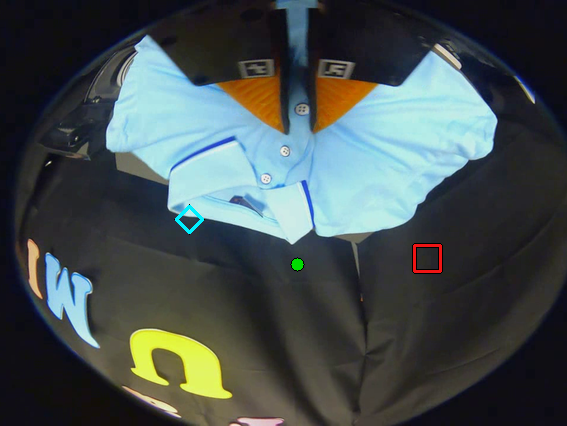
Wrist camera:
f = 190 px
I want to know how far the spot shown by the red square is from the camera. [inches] 16.9 inches.
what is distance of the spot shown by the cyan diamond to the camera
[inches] 22.7 inches.
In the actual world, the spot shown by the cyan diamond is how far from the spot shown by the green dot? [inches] 15.7 inches.
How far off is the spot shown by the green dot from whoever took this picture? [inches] 24.5 inches.
